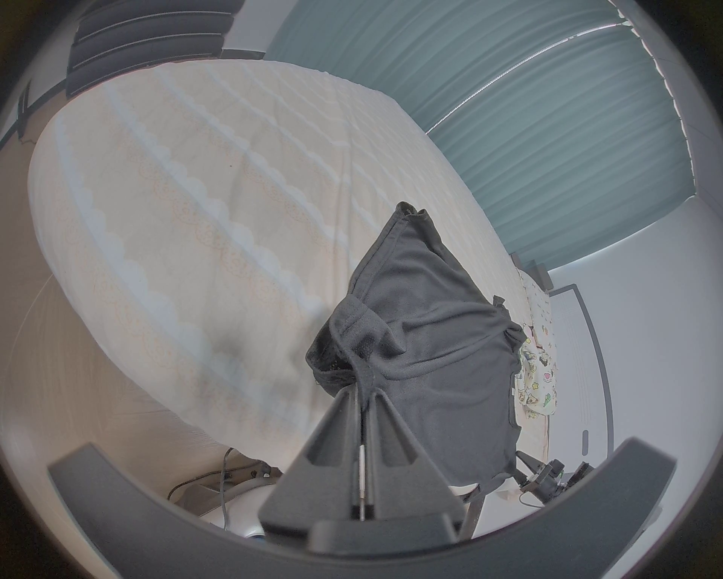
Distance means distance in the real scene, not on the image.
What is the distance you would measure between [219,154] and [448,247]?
0.413 meters

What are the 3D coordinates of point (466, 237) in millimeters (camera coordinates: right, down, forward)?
(313, -155, 526)

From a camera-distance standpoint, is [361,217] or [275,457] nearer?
[275,457]

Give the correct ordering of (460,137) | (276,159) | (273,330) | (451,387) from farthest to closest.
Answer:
(460,137)
(451,387)
(276,159)
(273,330)

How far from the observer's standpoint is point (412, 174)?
0.418m

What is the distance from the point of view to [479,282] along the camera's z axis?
461mm

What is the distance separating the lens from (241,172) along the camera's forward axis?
0.147 m

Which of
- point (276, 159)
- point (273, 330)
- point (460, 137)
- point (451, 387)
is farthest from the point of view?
point (460, 137)

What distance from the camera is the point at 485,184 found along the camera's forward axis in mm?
1273

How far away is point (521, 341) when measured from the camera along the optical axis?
47.2 cm

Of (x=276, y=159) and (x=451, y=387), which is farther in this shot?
(x=451, y=387)

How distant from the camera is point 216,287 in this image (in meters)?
0.112

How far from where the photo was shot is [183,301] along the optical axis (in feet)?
0.315

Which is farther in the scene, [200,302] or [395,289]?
[395,289]

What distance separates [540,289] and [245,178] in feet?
6.370

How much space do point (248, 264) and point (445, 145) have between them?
165.9cm

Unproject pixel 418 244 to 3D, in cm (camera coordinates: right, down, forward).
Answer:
(8.9, -7.0, 28.8)

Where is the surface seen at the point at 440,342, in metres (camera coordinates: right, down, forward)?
(0.104, 0.068, 0.240)

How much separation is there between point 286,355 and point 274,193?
14.4 centimetres

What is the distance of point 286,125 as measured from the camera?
0.209 metres

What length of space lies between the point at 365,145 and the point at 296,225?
0.927ft

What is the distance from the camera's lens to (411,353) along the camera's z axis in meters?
0.200

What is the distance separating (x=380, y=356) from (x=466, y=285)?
0.271 meters
